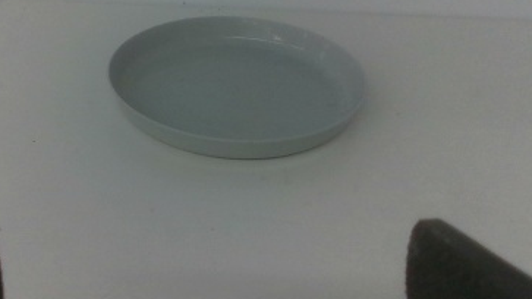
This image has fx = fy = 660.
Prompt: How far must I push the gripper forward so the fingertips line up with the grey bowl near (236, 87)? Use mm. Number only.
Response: 355

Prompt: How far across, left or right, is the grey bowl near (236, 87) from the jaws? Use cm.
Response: right by 3.6

